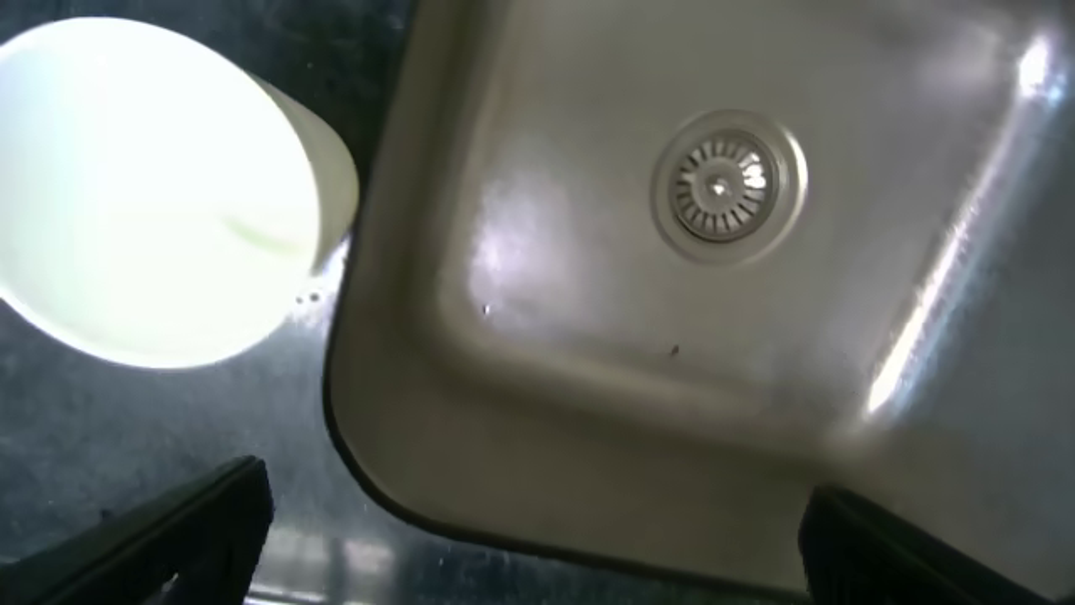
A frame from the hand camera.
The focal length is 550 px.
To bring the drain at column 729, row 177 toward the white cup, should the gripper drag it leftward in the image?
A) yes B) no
A)
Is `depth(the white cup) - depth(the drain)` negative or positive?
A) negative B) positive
A)
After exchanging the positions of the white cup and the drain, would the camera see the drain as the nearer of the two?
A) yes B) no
A)
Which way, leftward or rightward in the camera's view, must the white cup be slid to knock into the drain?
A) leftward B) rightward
B)
